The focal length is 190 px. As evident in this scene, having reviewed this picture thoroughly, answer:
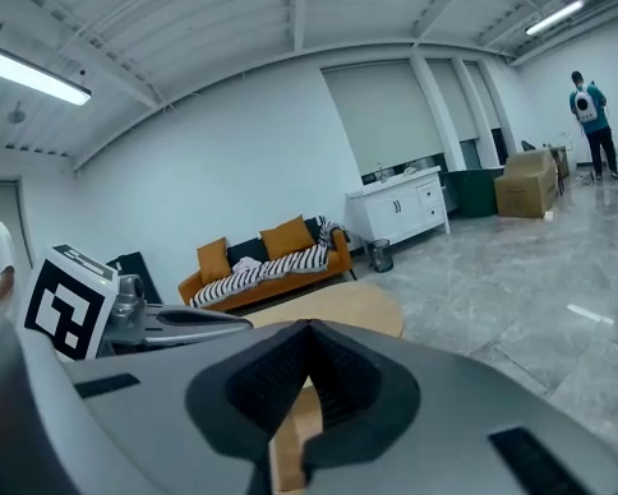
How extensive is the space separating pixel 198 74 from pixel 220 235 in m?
2.030

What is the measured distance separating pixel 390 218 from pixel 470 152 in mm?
2569

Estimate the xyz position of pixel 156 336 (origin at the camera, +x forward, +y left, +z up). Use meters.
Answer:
(0.118, 0.114, -0.069)

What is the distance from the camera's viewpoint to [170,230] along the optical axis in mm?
2155

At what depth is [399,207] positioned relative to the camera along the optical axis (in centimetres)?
187.1

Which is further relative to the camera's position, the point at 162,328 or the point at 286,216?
the point at 286,216

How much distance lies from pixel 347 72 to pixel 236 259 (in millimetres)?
2941

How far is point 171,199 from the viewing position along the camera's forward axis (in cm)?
207.9

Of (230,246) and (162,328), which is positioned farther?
(230,246)

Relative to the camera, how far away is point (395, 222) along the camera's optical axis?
1903 mm

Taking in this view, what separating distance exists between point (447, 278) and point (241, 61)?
121.59 inches

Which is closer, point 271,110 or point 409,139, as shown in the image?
point 271,110

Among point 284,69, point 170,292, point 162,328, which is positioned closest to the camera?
point 162,328

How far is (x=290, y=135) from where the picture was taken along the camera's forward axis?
2.061 m

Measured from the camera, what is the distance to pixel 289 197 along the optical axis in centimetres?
221.4

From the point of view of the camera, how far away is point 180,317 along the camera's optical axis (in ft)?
0.589

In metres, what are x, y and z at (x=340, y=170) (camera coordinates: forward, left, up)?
(2.201, -0.381, 0.935)

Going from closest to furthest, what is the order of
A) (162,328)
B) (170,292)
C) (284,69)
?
(162,328), (284,69), (170,292)

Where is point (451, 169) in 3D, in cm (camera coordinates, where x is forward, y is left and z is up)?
(244.0, -223.4, 118.5)

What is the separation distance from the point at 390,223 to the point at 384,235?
132mm

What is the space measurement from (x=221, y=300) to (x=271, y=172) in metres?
1.489

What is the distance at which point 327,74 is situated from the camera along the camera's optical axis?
6.630 ft

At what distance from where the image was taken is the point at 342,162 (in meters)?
2.184
